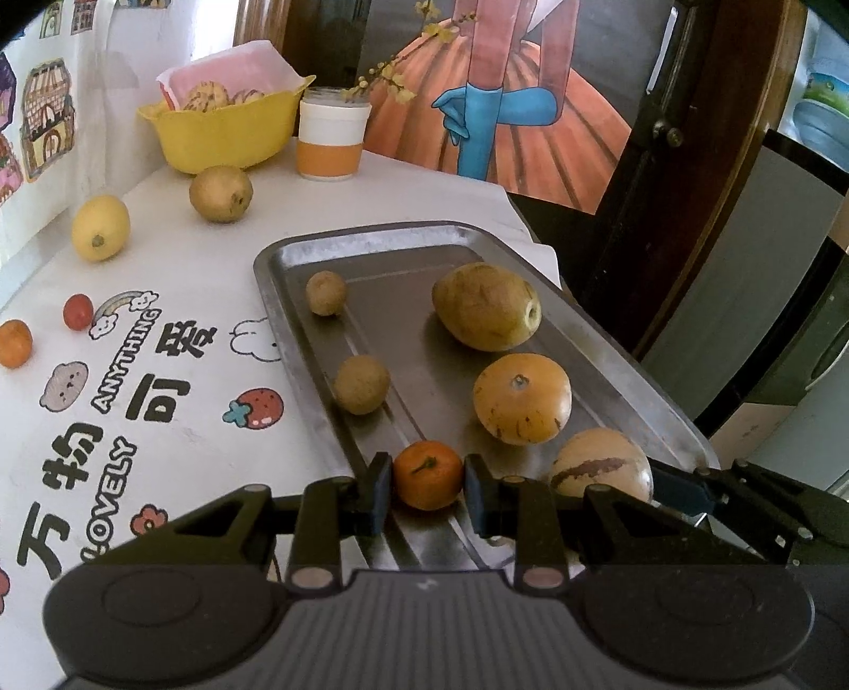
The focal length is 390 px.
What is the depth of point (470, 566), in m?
0.147
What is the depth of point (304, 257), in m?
0.276
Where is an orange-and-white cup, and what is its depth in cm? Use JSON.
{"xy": [331, 132], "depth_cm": 36.5}
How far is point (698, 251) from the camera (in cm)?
65.3
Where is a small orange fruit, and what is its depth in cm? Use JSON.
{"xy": [425, 470], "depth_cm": 14.3}
